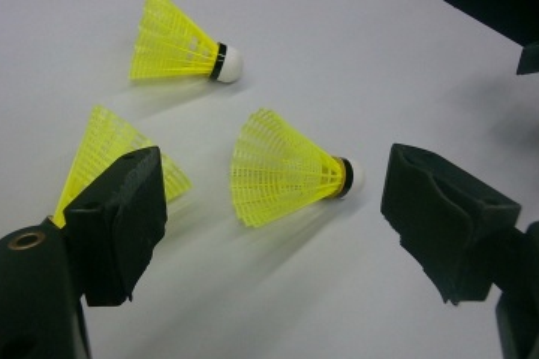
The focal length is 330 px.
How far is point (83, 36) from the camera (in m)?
0.264
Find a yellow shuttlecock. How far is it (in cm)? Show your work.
Position in the image: (286, 175)
Endpoints: (258, 226), (311, 143)
Size in pixels = sqrt((311 - 258)^2 + (226 - 143)^2) = 98 px
True size ≈ 5.5 cm
Depth = focal length * true size / size in pixels = 330 * 5.5 / 98 = 18.5 cm
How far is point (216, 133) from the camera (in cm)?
23.3
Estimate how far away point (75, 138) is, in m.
0.211
